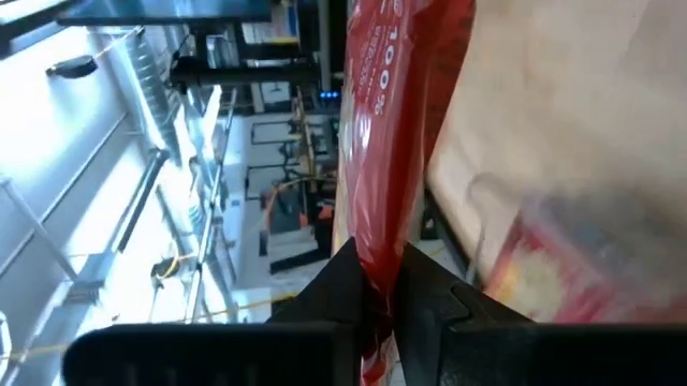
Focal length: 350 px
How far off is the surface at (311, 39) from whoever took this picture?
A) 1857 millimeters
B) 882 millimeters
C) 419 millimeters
B) 882 millimeters
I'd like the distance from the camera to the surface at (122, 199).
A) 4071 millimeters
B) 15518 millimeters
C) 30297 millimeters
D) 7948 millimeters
A) 4071 millimeters
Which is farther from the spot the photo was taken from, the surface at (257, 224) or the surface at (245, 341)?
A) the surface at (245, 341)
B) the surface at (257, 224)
B) the surface at (257, 224)
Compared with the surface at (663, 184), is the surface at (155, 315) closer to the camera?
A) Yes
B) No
B) No
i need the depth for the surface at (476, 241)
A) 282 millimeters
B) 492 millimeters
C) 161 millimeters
B) 492 millimeters
